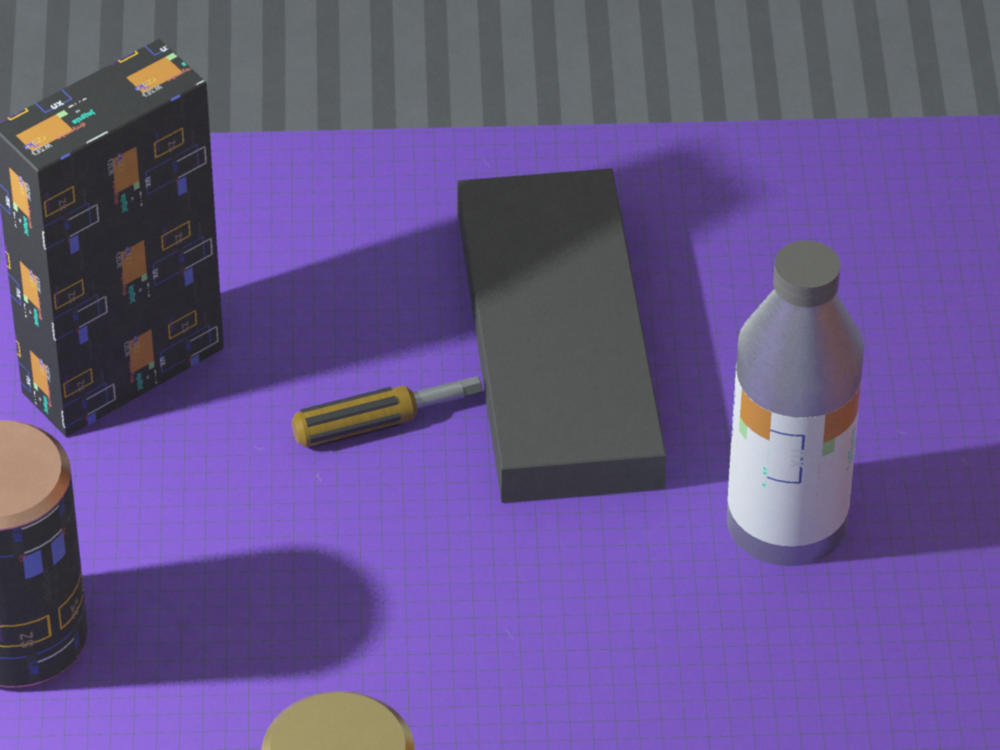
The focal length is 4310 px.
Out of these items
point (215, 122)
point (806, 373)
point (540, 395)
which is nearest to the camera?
point (806, 373)

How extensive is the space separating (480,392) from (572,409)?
0.057 meters

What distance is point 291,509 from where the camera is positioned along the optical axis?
82.72 inches

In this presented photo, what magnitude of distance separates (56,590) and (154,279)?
0.623 ft

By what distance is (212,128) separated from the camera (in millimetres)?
3551

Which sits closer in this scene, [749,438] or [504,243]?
[749,438]

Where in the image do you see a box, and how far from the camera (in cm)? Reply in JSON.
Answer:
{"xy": [111, 236], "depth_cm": 205.9}

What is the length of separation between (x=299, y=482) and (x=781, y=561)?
0.239 meters

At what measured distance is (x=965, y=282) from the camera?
7.236 ft

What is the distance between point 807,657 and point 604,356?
0.196 meters

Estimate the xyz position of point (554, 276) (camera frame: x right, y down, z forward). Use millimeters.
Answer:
(27, -50, 2172)

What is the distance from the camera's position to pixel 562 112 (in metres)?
3.565

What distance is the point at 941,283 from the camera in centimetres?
220.5

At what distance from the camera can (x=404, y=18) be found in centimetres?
364.2

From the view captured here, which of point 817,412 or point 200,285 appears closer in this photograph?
point 817,412

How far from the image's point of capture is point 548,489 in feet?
6.890

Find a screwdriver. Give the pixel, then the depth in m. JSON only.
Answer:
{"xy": [372, 411], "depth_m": 2.123}

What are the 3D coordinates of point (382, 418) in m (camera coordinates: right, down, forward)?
(-0.058, 0.022, 2.124)

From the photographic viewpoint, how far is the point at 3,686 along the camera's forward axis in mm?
2021
